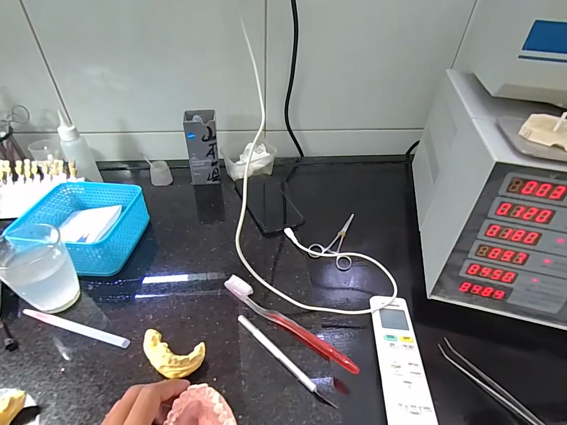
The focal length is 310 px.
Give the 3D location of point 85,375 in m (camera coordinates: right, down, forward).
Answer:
(-0.205, 0.169, 0.316)

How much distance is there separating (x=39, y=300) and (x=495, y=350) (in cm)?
76.2

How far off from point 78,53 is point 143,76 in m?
0.173

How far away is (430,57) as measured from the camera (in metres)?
0.719

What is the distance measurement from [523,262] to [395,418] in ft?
0.737

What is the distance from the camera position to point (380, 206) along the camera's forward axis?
61.7 centimetres

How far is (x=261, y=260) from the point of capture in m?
0.448

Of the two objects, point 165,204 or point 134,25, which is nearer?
point 165,204

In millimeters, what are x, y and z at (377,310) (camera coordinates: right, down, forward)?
(121, 127, 396)

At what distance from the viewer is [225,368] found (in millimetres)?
327

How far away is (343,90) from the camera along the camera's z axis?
2.610ft

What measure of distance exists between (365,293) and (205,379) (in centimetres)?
24.0

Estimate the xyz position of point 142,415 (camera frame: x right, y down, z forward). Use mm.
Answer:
(-108, 154, 233)

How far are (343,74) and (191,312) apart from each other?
66.8 cm

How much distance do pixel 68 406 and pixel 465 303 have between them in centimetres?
45.6

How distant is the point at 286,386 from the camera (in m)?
0.316

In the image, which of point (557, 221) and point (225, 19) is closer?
point (557, 221)

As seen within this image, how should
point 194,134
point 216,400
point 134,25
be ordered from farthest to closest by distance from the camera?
point 134,25 → point 194,134 → point 216,400

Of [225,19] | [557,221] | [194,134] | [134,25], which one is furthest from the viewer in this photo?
[225,19]

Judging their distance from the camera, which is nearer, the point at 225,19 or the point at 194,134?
the point at 194,134

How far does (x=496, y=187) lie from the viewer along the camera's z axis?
321 millimetres

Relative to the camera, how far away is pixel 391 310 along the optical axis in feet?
1.290

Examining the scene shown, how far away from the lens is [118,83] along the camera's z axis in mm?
798
